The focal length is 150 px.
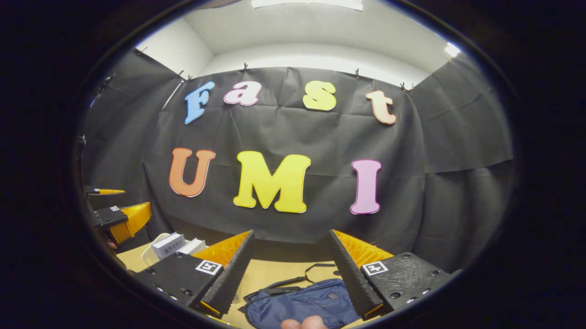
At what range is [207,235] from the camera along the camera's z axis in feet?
2.282

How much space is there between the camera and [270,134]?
74.4 cm

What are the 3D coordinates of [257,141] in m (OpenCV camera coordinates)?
(-0.169, -0.219, 0.741)

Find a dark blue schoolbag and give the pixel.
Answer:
(302, 303)

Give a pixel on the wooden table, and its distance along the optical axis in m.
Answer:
(269, 273), 0.613 m

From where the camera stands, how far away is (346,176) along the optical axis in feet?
2.314

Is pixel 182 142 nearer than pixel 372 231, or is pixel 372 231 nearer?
pixel 372 231

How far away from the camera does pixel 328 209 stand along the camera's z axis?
2.223 ft

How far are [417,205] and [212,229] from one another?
118.6cm

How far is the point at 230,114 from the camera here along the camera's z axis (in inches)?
30.19

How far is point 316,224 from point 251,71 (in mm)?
1203

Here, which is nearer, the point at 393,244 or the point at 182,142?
the point at 393,244

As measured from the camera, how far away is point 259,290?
17.90 inches

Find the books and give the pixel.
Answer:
(169, 244)

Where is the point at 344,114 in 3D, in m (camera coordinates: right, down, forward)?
(0.305, -0.421, 0.752)

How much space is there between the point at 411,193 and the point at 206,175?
116.8 cm

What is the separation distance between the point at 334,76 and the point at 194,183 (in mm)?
1176

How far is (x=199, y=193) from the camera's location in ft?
2.386

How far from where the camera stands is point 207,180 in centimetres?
73.4
